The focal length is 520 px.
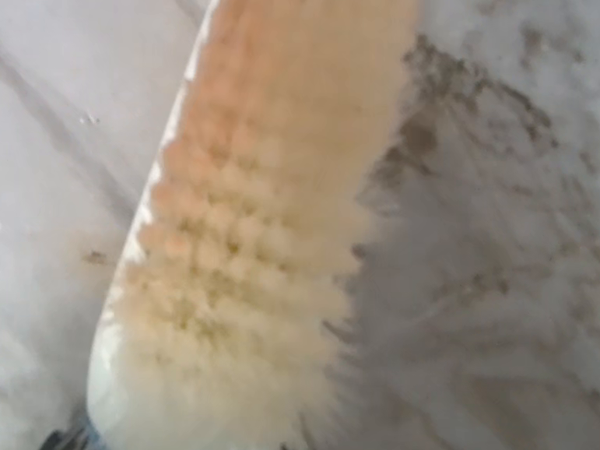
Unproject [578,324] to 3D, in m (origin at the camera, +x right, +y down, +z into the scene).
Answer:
(0.054, 0.018, 0.126)

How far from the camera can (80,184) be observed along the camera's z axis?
0.10 metres

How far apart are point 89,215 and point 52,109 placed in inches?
0.84

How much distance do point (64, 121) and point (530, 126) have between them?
98 mm

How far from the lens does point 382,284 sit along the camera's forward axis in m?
0.11

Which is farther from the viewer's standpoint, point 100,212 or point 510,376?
point 510,376

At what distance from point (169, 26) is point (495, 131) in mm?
72

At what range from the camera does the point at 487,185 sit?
121mm

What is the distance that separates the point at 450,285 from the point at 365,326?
0.02m

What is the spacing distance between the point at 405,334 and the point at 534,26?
68 millimetres

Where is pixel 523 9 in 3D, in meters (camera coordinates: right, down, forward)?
(0.047, -0.045, 0.125)

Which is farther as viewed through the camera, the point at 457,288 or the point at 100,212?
the point at 457,288

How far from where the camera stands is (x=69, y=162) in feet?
0.31

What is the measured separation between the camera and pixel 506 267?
12.2 centimetres

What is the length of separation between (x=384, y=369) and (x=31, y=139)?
0.269 feet

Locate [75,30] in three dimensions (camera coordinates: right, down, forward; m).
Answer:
(-0.045, -0.037, 0.096)

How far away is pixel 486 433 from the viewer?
0.393 ft

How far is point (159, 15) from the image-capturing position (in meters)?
0.10

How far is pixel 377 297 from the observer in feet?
0.37

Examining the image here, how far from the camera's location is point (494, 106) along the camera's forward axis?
12.2cm
